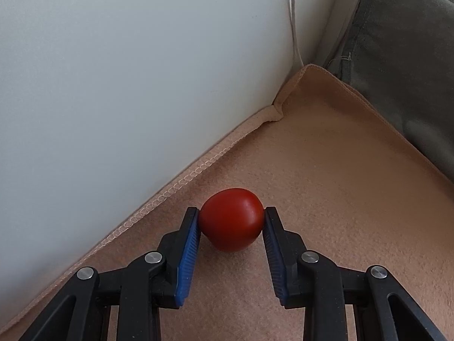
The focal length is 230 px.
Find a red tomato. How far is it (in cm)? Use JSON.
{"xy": [231, 219], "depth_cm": 10.0}
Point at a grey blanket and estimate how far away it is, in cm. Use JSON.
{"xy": [406, 60], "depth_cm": 18.4}
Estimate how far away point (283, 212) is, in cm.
14.8
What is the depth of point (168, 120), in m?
0.103
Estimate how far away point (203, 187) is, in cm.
14.9
